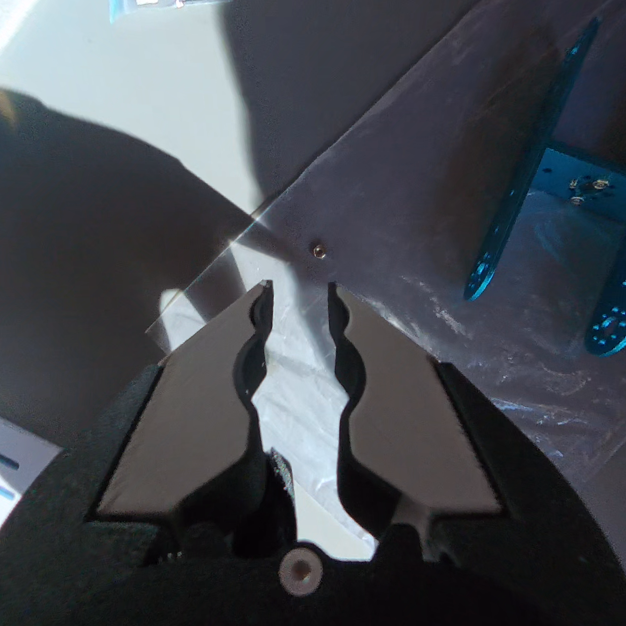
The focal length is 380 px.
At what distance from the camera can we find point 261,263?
17.2 centimetres

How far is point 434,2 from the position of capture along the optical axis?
0.188 meters

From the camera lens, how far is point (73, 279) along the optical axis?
0.173 m

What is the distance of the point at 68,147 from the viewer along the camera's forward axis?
18.2 centimetres

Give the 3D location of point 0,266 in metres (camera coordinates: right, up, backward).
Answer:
(-0.144, 0.021, -0.175)

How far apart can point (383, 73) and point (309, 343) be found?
131mm

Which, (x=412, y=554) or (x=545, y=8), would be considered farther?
(x=545, y=8)

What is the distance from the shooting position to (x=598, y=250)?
169mm

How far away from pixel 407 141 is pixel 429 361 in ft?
0.405

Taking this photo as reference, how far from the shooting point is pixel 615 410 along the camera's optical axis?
0.160 metres

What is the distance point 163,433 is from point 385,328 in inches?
2.47

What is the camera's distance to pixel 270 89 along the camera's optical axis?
184mm

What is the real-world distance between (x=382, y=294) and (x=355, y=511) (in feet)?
0.352

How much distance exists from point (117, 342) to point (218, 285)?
5.1 centimetres

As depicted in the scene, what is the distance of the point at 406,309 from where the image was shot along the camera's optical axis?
0.168 metres

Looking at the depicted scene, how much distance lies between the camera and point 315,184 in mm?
177

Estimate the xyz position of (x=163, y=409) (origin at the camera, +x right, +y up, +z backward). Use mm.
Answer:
(-32, -21, -80)

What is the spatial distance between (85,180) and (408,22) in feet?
0.556

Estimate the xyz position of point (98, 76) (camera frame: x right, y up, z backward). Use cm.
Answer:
(-10.3, 11.4, -18.7)
